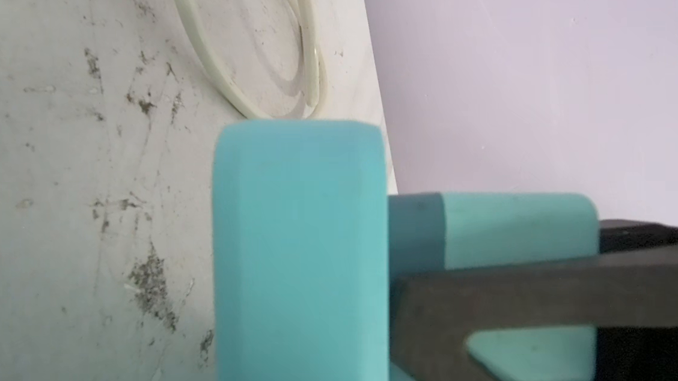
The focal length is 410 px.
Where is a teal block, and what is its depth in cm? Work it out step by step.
Location: (301, 175)
Opposite edges: (216, 359), (387, 356)
Size in the image = sqrt((387 - 216)**2 + (359 - 356)**2) = 171 px
Actual size ~ 2.9 cm
Depth = focal length * actual size / size in the image = 410 * 2.9 / 171 = 7.0 cm
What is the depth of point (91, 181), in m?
0.125
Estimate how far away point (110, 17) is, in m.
0.137
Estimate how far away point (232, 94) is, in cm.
18.5
